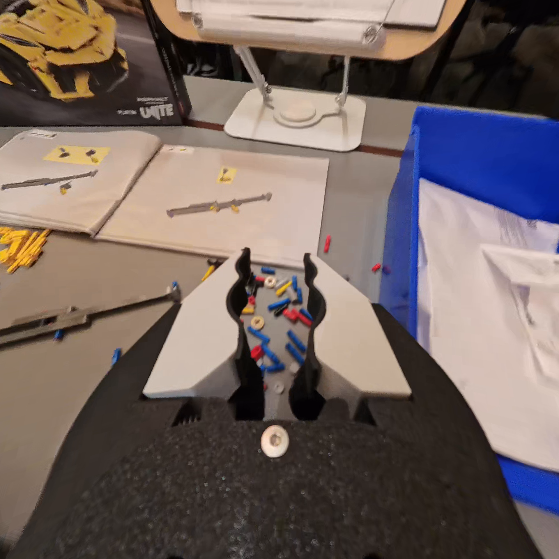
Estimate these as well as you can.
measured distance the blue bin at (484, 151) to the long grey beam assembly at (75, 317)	17 inches
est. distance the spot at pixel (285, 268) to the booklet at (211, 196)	6 inches
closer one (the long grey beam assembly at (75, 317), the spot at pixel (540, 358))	the spot at pixel (540, 358)
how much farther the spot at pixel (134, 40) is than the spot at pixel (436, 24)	3 inches
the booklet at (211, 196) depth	12 inches
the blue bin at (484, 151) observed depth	10 inches
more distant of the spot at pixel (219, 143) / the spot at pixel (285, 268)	the spot at pixel (219, 143)
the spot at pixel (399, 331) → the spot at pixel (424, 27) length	13 inches
